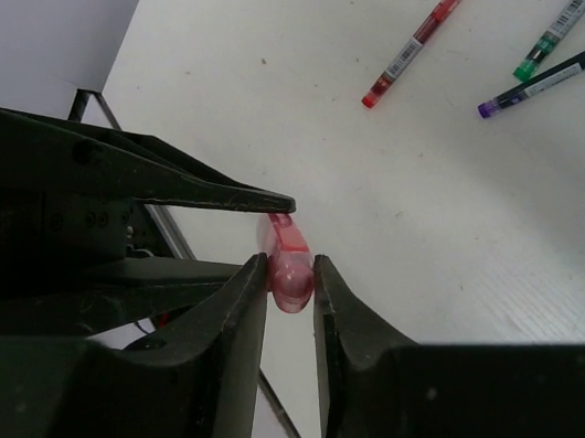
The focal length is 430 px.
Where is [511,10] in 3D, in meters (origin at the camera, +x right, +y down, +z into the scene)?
(0.137, -0.130, 0.260)

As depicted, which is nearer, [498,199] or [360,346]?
[360,346]

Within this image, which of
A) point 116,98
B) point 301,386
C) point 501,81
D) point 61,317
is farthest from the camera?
point 116,98

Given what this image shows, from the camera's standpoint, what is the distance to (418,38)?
11.57 inches

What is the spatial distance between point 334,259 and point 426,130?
0.124 meters

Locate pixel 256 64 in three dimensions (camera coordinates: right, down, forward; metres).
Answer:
(-0.034, -0.147, 0.411)

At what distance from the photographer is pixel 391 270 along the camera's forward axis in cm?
31.8

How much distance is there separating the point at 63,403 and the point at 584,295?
0.899ft

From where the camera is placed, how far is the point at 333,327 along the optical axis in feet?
0.279

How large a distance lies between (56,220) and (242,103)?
28.8 centimetres

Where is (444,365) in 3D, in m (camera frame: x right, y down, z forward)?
(0.012, 0.011, 0.033)

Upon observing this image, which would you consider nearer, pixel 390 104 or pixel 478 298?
pixel 478 298

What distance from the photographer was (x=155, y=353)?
6.4 centimetres

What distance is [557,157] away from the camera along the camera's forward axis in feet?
0.802

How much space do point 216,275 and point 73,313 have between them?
5.2 centimetres

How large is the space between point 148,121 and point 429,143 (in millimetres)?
370

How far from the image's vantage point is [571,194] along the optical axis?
0.788 feet

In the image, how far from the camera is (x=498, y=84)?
26.6cm

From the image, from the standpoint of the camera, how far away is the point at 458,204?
0.931ft

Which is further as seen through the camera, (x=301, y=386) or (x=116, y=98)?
(x=116, y=98)

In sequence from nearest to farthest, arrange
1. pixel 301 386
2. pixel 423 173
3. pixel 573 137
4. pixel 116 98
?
pixel 573 137
pixel 423 173
pixel 301 386
pixel 116 98

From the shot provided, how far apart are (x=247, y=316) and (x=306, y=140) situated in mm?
281

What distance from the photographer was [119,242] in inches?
7.79
